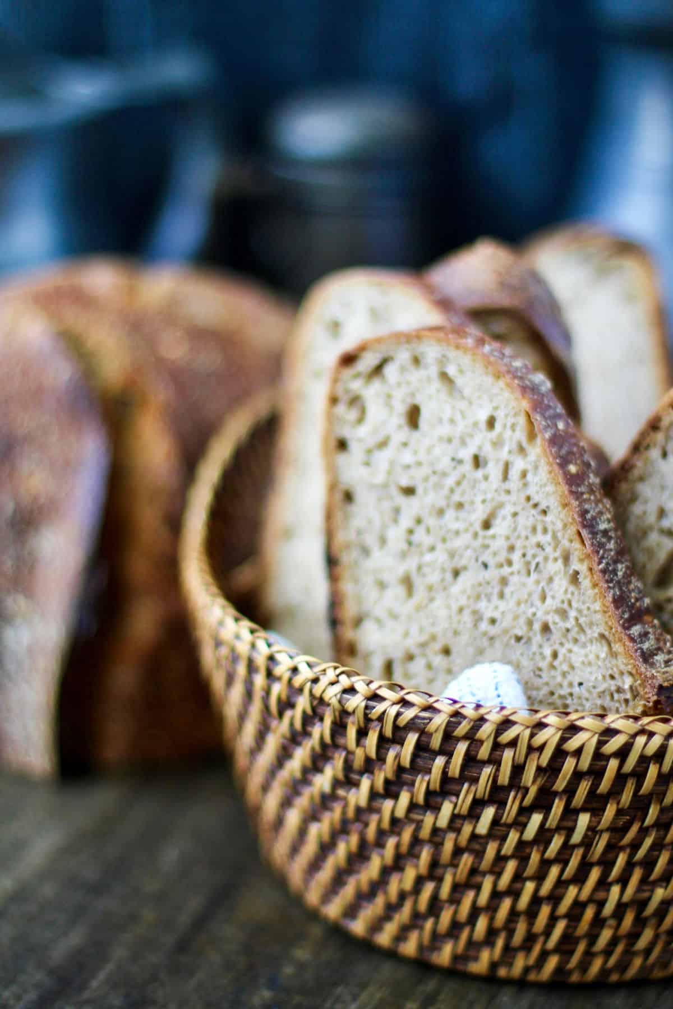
Prompt: What is the real-world size of the jar lid near (351,126) at its longest?
[a] 15 centimeters
[b] 53 centimeters
[c] 28 centimeters
[d] 8 centimeters
Response: d

Prompt: The white cloth napkin near (471,683) is how far from the bread slice near (304,433)?
[a] 24 centimeters
[b] 13 centimeters
Response: b

Prompt: Which object lies further away from the lens, the white cloth napkin near (471,683) or the bread slice near (304,433)?
[a] the white cloth napkin
[b] the bread slice
Response: b

